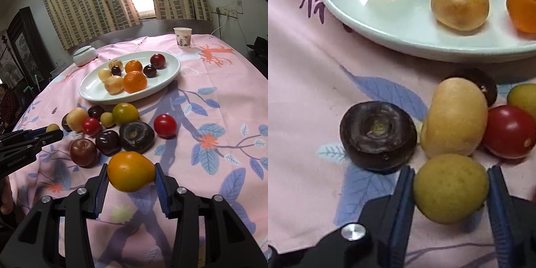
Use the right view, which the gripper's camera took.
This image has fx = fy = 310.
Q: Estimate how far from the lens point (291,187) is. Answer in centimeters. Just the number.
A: 17.3
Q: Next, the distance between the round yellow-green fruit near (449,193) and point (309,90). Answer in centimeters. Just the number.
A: 14.2
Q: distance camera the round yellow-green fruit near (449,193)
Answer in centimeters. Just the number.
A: 10.9
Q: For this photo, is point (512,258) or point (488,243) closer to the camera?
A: point (512,258)
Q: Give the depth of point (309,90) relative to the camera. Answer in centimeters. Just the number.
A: 21.3
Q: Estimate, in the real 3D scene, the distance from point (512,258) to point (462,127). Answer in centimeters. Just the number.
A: 8.0
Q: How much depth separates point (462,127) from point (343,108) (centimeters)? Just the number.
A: 5.6
